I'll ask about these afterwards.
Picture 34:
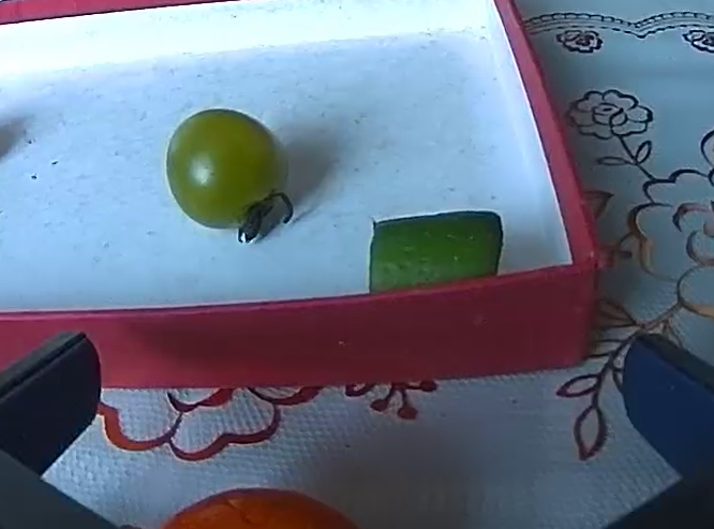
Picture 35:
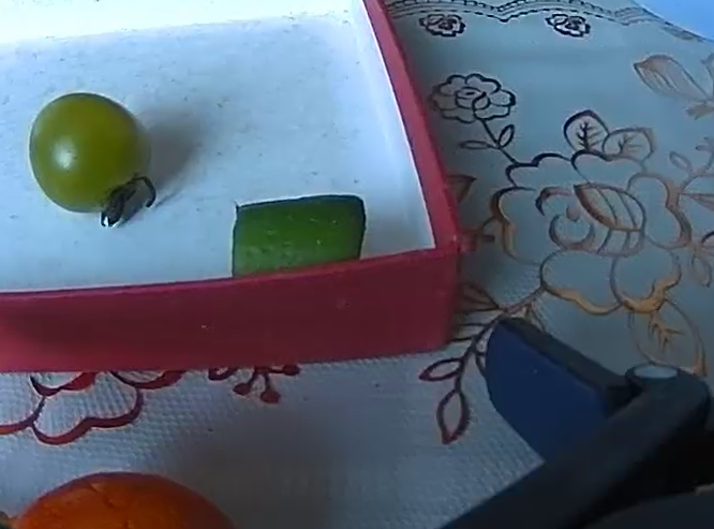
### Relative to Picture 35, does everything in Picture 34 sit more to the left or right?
right

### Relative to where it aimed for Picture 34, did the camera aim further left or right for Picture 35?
right

